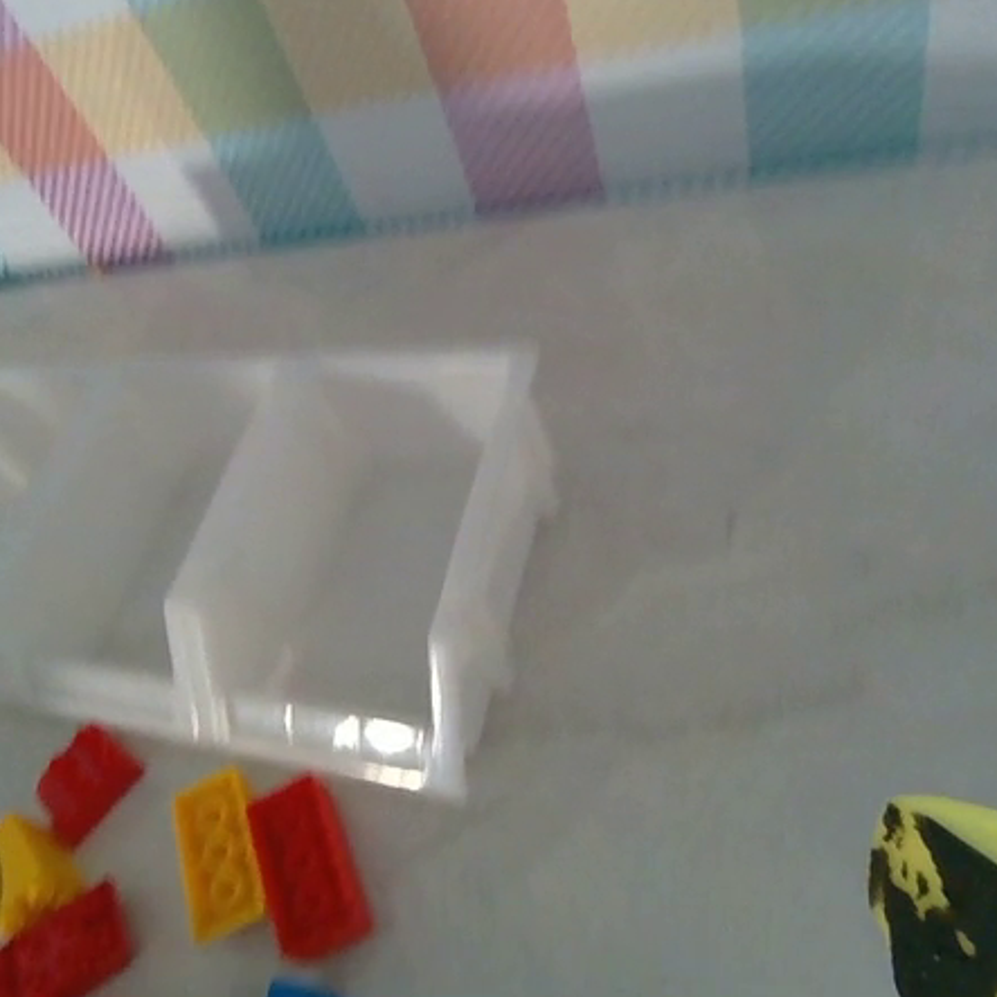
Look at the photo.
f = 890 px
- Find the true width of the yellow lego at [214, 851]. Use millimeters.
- 31 mm
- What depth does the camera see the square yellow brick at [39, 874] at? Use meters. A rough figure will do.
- 0.37 m
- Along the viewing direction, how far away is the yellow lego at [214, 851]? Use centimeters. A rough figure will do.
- 36 cm
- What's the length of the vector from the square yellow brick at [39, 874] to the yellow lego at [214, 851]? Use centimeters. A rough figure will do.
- 8 cm
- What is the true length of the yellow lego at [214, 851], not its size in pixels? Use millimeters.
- 64 mm
